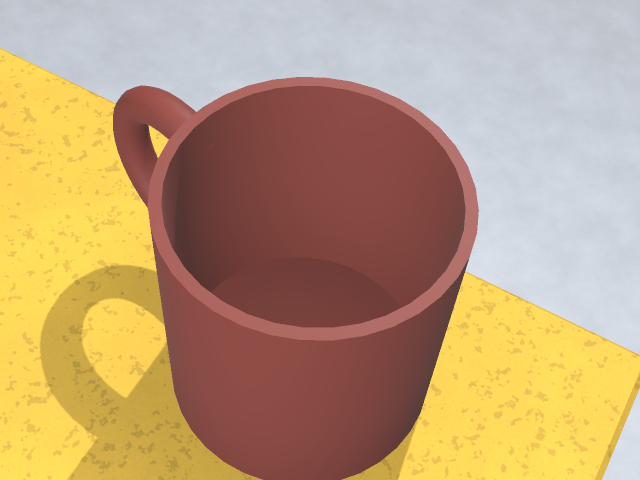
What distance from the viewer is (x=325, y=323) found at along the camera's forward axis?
0.29 metres

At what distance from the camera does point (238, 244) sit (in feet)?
0.95

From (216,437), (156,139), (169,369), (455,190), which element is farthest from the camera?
(156,139)

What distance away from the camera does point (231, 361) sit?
21.9 centimetres

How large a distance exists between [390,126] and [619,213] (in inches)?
46.61

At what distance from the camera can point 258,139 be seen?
25.6 cm

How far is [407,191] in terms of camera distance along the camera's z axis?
0.26m

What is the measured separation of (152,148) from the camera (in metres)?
0.28

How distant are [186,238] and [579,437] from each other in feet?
0.41

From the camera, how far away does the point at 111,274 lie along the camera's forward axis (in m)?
0.30

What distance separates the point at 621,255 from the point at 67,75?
82.7 centimetres

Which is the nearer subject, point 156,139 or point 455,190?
point 455,190

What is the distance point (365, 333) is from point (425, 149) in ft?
0.19

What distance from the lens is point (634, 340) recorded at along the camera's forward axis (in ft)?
4.09

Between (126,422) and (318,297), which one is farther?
(318,297)

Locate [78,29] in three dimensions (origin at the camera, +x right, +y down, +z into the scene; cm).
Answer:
(-36.8, -32.1, 151.3)

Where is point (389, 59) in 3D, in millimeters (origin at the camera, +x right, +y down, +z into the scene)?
(106, -275, 1512)

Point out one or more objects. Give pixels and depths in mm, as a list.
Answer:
- mug [300, 250]: 302 mm
